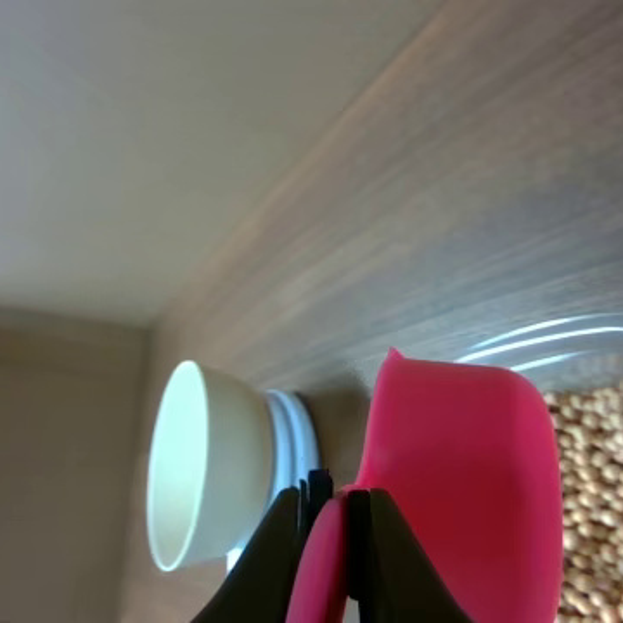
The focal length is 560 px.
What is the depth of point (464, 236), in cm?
35.0
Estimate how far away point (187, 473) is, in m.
0.53
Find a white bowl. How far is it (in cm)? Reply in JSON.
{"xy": [210, 469], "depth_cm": 39.2}
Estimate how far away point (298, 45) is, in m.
0.45
